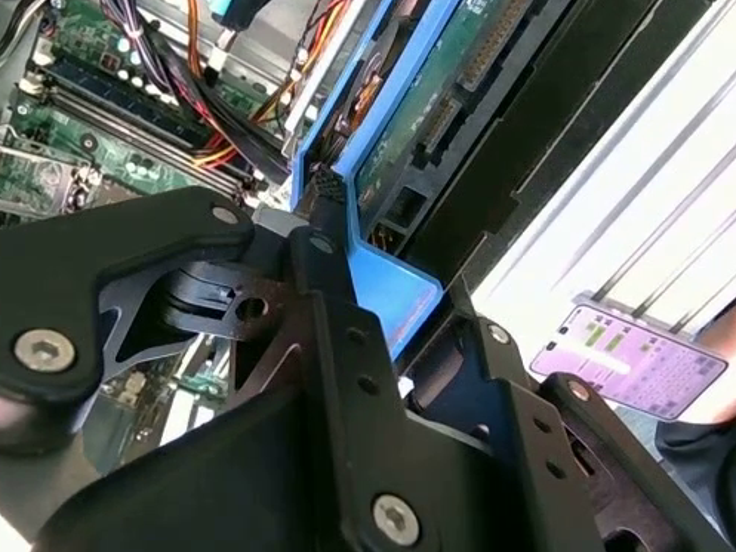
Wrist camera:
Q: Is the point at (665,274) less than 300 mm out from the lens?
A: no
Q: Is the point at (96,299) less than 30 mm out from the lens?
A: no
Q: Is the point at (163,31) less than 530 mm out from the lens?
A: yes
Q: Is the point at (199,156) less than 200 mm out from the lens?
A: no
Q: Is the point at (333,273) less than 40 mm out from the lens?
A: no
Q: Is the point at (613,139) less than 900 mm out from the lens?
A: yes
